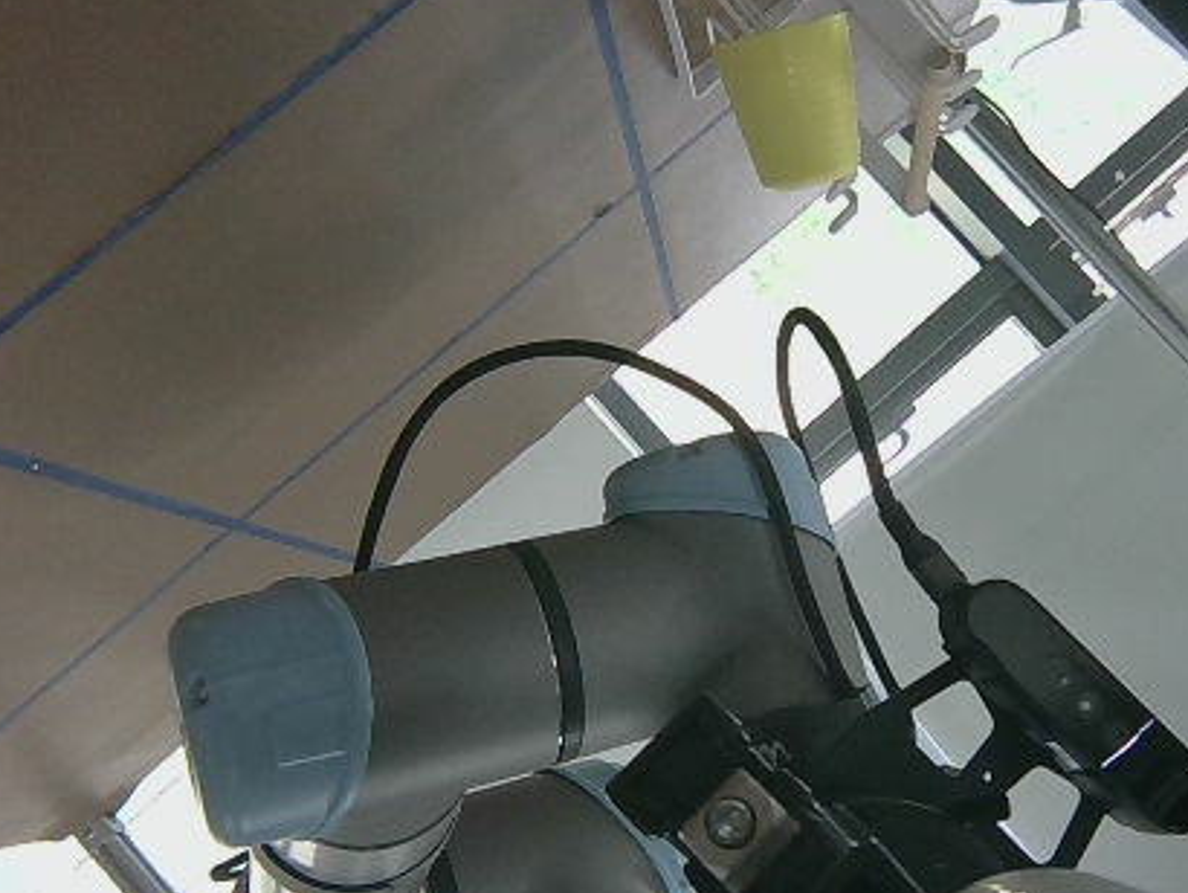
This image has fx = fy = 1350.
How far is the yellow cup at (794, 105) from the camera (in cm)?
68.8
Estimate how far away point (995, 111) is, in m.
1.42
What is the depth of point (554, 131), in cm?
84.8
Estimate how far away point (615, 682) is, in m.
0.46
